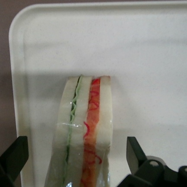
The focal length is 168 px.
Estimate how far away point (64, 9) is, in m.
0.175
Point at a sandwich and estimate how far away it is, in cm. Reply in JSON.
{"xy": [83, 126], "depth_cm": 12.8}
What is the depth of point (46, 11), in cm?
17.7
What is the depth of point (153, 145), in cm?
19.7
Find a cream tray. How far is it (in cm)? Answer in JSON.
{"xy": [168, 65], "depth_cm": 18.3}
